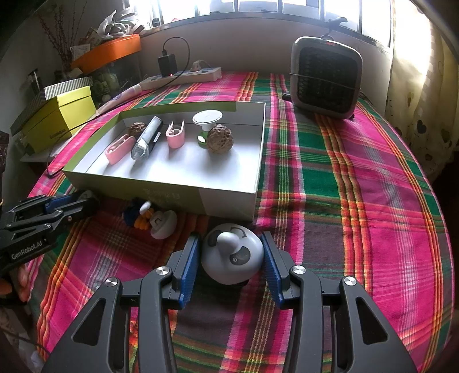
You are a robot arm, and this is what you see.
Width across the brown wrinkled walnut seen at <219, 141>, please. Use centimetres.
2.8 centimetres
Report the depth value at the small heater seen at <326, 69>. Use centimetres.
18.5 centimetres
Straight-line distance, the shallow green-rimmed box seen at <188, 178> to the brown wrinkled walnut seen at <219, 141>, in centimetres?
4.7 centimetres
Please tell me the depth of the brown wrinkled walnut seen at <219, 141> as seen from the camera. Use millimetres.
173 millimetres
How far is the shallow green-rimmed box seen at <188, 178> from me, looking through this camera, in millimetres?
172 millimetres
